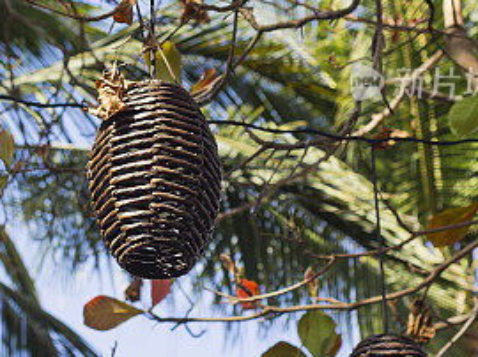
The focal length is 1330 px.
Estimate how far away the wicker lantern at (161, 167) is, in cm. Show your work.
Endpoints: (142, 81), (166, 279)
Physical size ~ 27.8 cm
Size in the image = sqrt((166 - 142)**2 + (279 - 81)**2) = 199 px
Distance from the camera = focal length * physical size / size in the image = 1330 * 27.8 / 199 = 185.8 cm
